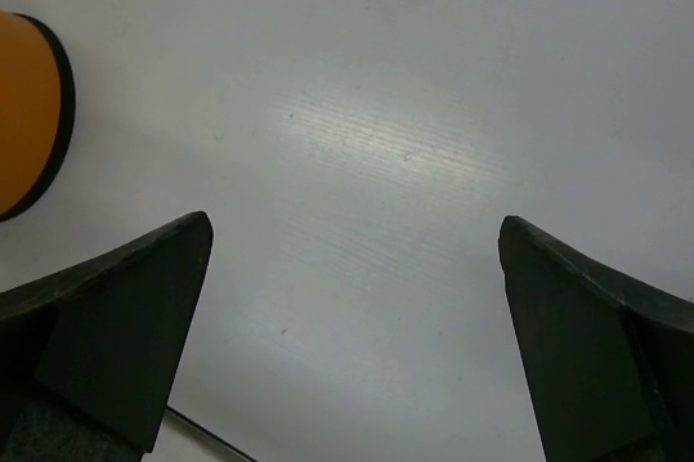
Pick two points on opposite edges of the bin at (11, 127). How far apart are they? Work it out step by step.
Physical size ≈ 20.7 cm
Edges: (11, 13), (11, 218)
Apparent size = 218 - 13 = 205 px
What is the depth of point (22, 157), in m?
0.469
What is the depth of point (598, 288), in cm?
8.9
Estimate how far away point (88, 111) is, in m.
0.504
